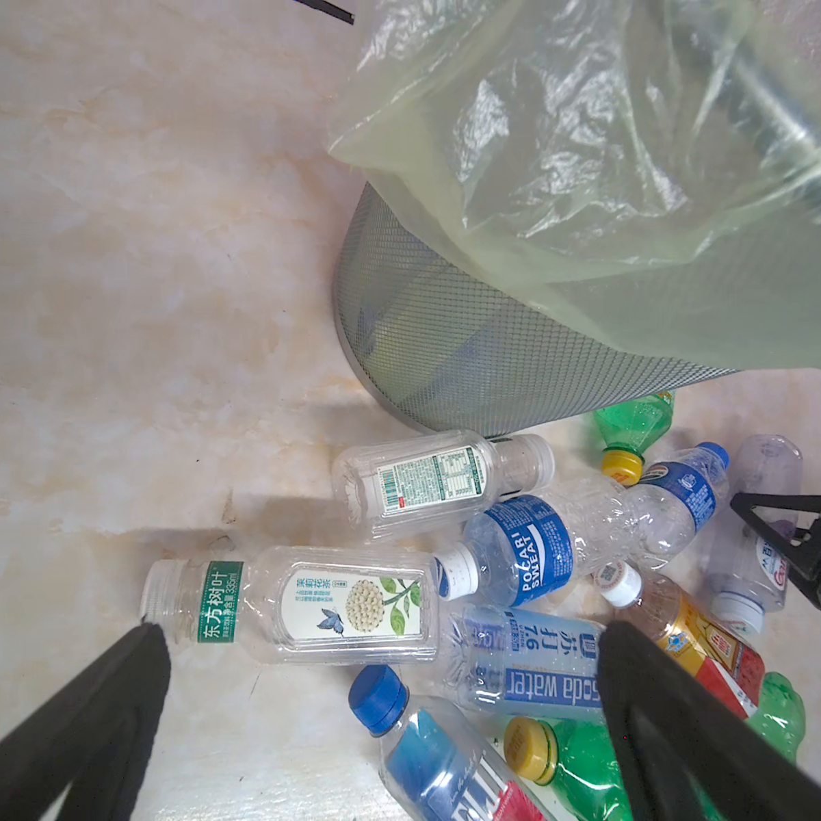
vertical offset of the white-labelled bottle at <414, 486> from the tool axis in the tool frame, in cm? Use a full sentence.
In the gripper frame, the vertical correction needed to align with the white-labelled bottle at <414, 486> is 8.9 centimeters down.
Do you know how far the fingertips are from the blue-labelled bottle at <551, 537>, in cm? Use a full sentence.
The separation between the fingertips and the blue-labelled bottle at <551, 537> measures 24.2 centimeters.
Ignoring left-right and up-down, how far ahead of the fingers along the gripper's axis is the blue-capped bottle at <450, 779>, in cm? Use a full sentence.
The blue-capped bottle at <450, 779> lies ahead of the gripper tips, along the gripper axis, by 7.3 centimeters.
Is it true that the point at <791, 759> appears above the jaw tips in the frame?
No.
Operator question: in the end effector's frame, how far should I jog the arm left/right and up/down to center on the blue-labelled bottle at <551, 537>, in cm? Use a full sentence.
To line the gripper up with the blue-labelled bottle at <551, 537> in its own frame, it should move 11.7 centimeters to the right and 12.9 centimeters down.
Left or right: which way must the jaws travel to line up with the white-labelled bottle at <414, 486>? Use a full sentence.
Relative to the gripper, the white-labelled bottle at <414, 486> is on the right.
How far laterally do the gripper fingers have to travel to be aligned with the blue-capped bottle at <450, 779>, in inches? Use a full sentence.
Lining my fingers up with the blue-capped bottle at <450, 779> takes a sideways move of 1.6 inches to the right.
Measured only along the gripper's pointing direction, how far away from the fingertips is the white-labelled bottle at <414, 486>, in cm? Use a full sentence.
The approach-axis offset between the TCP and the white-labelled bottle at <414, 486> is 16.8 centimeters.
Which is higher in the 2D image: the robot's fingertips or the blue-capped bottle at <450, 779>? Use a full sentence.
In the 2D image, the robot's fingertips appear higher than the blue-capped bottle at <450, 779>.
